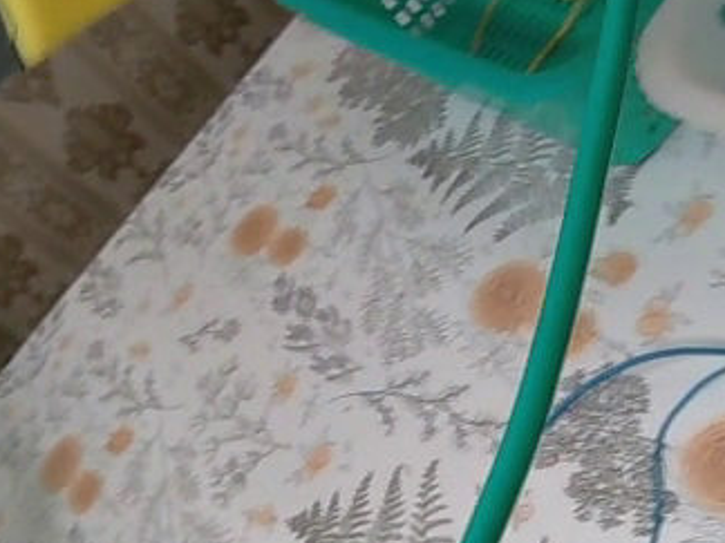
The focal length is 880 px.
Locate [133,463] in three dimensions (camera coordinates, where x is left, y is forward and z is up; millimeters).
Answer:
(142, 539, -120)

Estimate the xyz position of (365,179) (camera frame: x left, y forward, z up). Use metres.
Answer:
(-0.003, 0.558, 0.056)

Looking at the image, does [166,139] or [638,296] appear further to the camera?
[166,139]

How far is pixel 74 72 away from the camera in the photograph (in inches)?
28.58

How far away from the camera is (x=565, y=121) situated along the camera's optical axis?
1.317 feet

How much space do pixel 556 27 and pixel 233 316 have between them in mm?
263

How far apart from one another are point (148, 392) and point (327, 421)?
6.18 inches

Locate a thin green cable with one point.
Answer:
(551, 340)

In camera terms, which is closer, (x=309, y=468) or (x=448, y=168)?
(x=309, y=468)

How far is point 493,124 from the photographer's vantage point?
1.700 ft

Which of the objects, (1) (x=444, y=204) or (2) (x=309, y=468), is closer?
(2) (x=309, y=468)

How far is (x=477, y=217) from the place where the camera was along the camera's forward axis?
0.484 metres

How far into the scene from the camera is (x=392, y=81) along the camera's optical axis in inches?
23.51

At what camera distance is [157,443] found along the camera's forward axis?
1.763 ft

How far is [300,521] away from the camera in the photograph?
44.0 cm

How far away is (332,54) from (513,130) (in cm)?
20.0

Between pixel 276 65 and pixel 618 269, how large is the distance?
0.373m

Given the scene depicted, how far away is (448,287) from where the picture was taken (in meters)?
0.469
